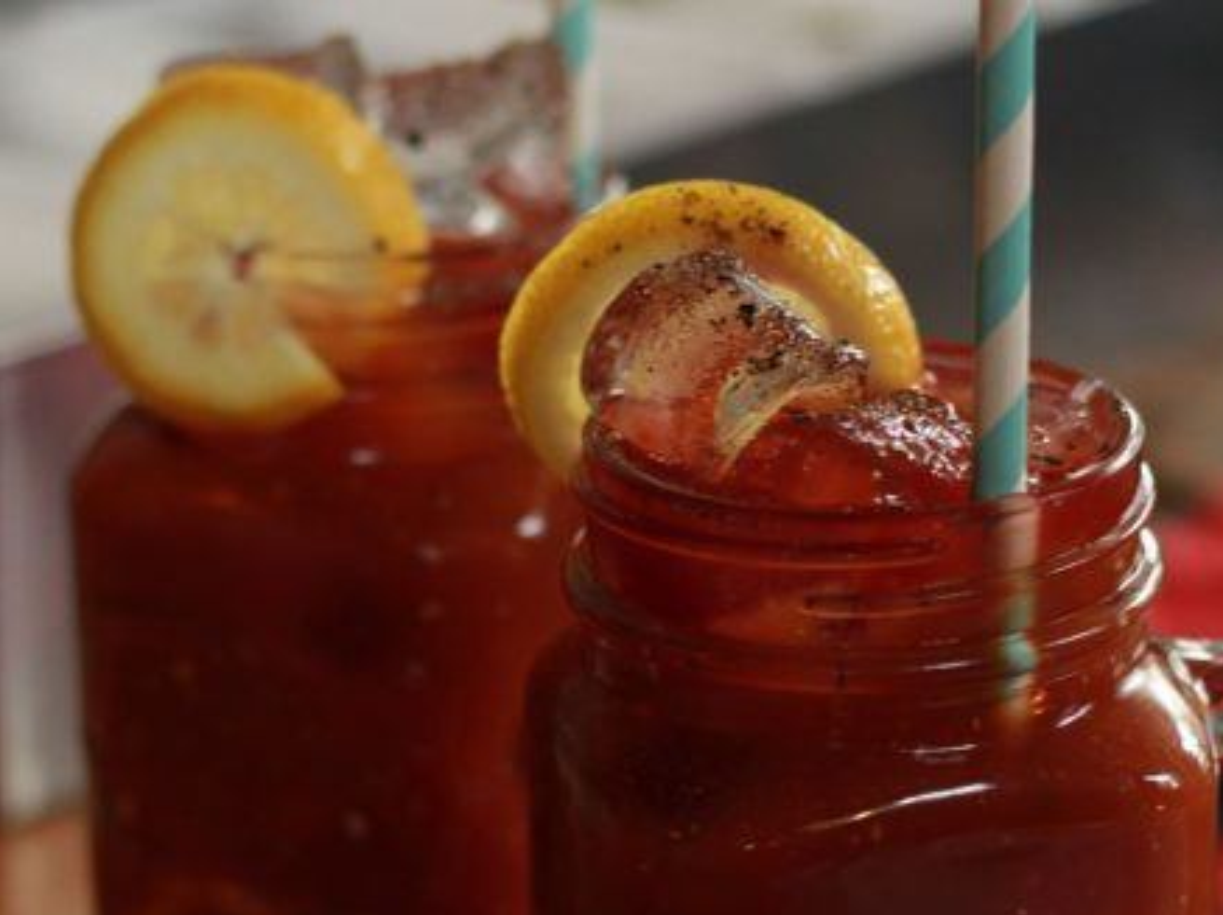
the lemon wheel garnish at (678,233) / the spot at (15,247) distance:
25.8 centimeters
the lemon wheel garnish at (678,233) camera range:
65.8 centimeters
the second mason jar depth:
73.2 centimeters
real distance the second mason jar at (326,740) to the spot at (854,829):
11.6 centimeters
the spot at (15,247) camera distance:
89.3 centimeters
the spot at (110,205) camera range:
71.2 centimeters
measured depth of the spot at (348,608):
72.5 centimeters
